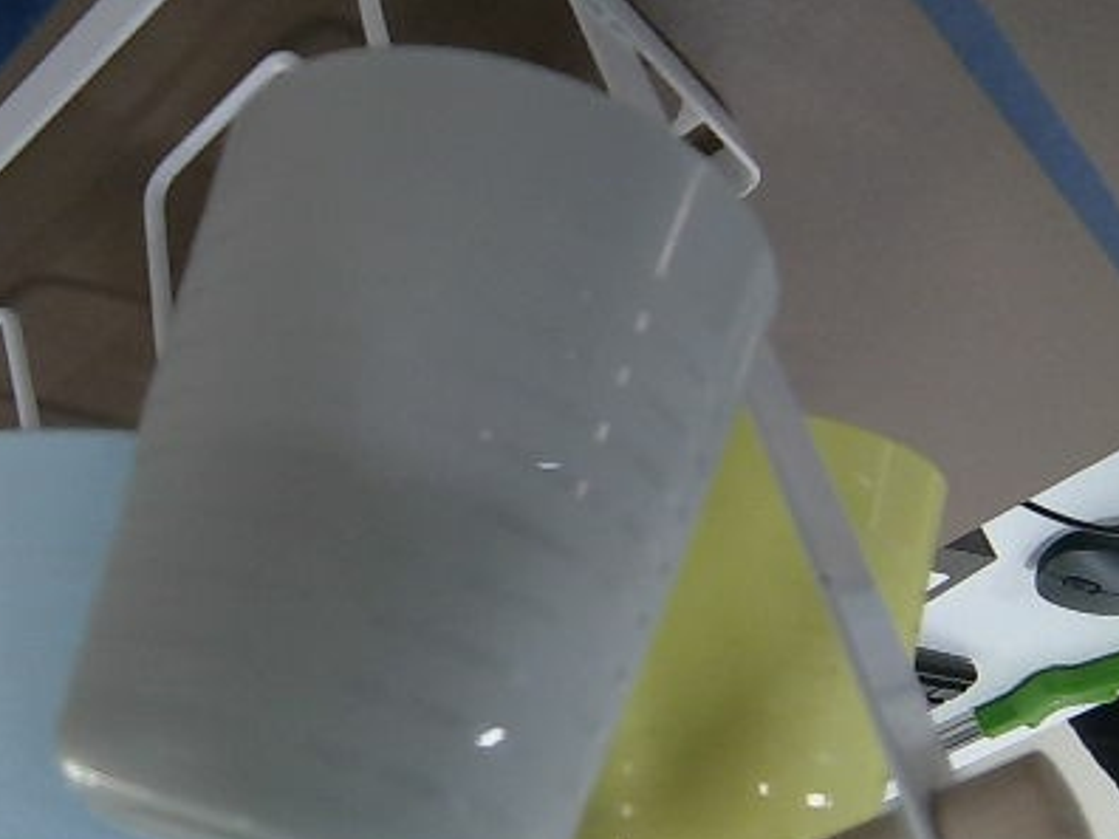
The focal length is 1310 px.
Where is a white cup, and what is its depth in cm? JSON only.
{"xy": [473, 314], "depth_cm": 14.4}
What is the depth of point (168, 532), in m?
0.150
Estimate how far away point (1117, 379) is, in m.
0.426
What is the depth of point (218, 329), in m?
0.154
